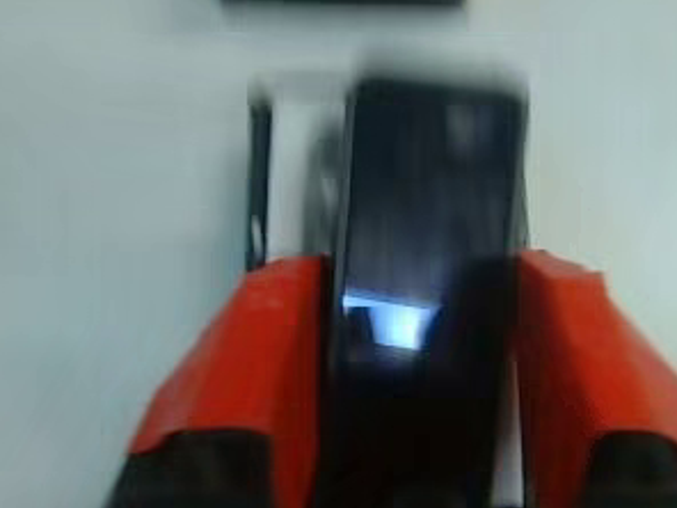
- Report the depth value at the spot at column 53, row 495. In cm, please. Return JSON.
- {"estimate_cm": 13.4}
- Give the depth of the spot at column 193, row 332 relative to the camera. In cm, please. Return JSON.
- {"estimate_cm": 14.1}
- Estimate the distance between the camera and the spot at column 659, row 227. In cm, please. Return JSON.
- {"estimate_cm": 13.7}
- Estimate, in the real 3D scene, the distance from the spot at column 659, row 227 to the spot at column 193, row 332. In cm, please. Return JSON.
- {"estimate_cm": 9.8}
